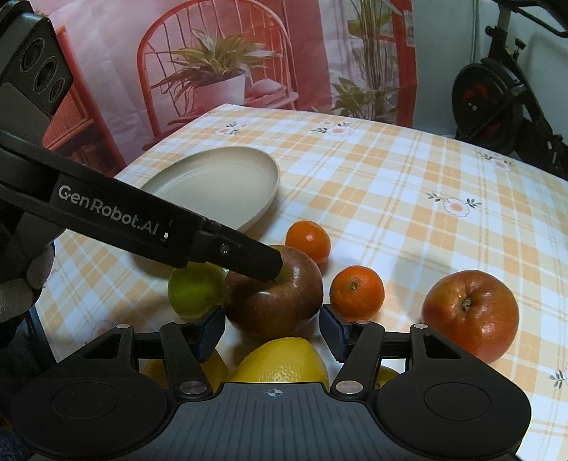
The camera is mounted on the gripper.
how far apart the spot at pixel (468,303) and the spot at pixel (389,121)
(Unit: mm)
Best guess: 938 mm.
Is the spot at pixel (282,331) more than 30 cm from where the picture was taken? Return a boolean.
false
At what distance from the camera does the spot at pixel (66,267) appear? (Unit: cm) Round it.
Approximately 30 cm.
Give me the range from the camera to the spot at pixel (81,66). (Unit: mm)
402 mm from the camera.
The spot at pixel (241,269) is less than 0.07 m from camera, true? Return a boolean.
false
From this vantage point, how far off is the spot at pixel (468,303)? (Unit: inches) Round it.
Estimated at 5 in.
